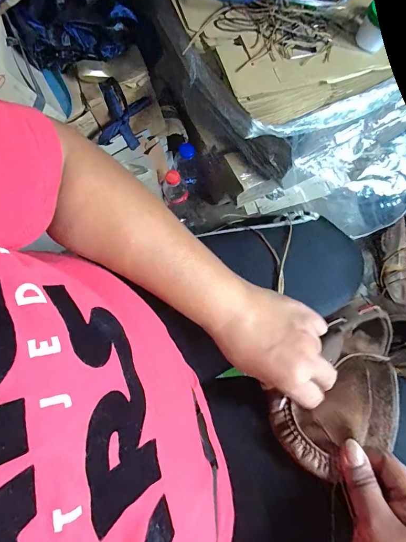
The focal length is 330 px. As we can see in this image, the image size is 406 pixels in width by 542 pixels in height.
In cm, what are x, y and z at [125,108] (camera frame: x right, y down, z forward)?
(-13.0, -27.3, 50.0)

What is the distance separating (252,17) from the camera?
1.236 ft

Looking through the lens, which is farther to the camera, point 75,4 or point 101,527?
point 75,4

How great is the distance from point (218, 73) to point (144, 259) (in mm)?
284

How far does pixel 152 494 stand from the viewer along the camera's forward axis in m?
0.187

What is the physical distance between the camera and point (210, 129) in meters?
0.601

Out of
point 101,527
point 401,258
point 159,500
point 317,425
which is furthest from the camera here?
point 401,258

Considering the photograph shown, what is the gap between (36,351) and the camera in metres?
0.144

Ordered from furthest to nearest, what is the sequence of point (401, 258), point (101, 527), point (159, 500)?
point (401, 258), point (159, 500), point (101, 527)

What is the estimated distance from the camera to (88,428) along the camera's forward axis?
0.155 metres

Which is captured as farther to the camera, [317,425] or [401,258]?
[401,258]

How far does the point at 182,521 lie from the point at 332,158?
0.440 meters

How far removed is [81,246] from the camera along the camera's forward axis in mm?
258

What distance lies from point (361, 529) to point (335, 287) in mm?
218

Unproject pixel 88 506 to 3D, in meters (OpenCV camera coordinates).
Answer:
(-0.048, 0.094, 0.150)

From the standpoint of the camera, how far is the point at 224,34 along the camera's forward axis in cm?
37.8

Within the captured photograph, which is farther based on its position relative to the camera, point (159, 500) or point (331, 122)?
point (331, 122)

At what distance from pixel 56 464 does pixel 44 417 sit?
1.8 centimetres

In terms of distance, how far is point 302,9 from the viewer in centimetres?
38.1

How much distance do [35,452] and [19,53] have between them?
20.09 inches

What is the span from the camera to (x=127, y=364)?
19.2 centimetres

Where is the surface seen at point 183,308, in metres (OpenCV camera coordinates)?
(-0.018, 0.029, 0.292)

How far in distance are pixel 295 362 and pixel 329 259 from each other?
166mm
